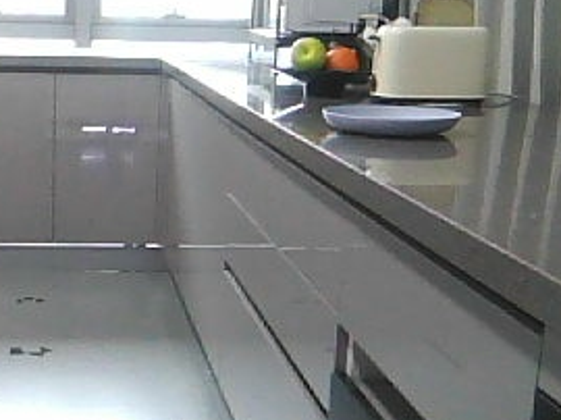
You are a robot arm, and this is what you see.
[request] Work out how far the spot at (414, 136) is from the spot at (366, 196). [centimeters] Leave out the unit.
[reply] 43.0
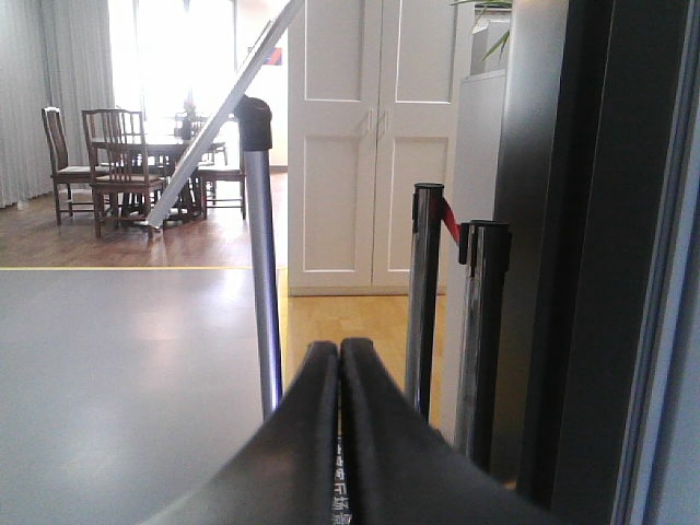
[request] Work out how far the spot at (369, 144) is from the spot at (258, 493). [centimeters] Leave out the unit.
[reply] 308.4
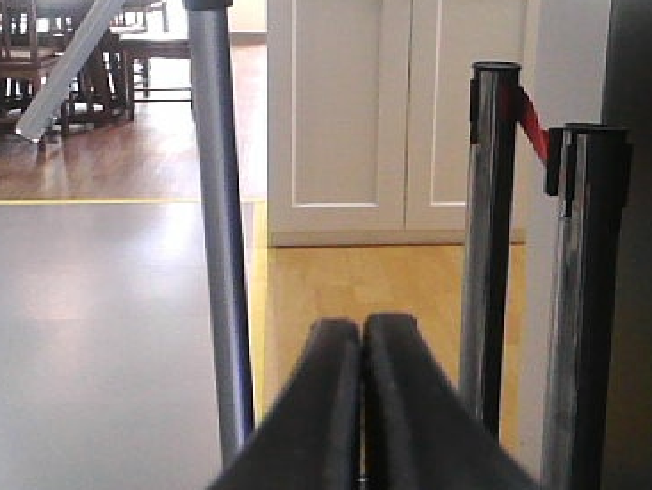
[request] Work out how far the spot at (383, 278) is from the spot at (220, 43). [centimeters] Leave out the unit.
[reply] 242.4
